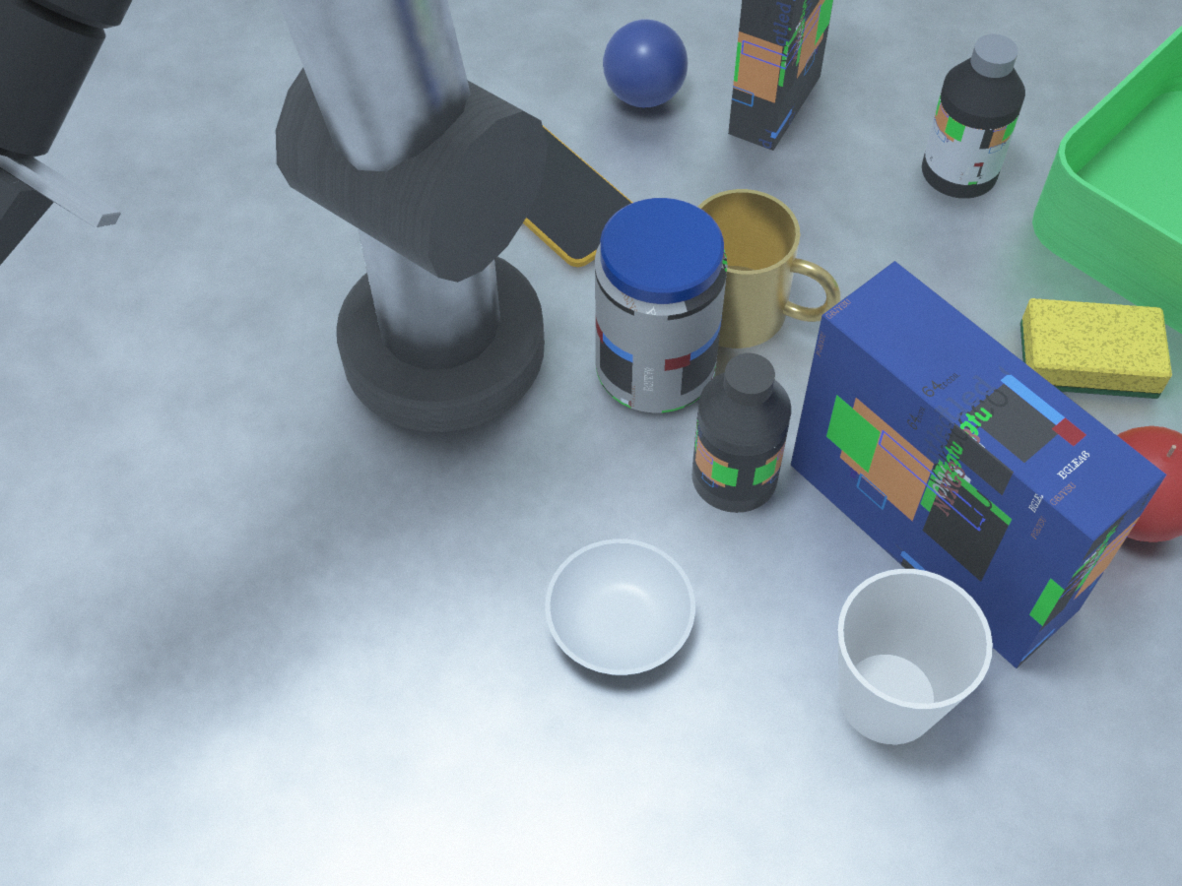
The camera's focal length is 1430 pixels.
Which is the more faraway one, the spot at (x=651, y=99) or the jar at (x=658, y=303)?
spot at (x=651, y=99)
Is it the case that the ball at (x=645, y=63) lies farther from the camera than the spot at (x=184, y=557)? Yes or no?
yes
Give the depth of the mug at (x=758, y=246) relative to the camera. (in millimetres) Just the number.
1024
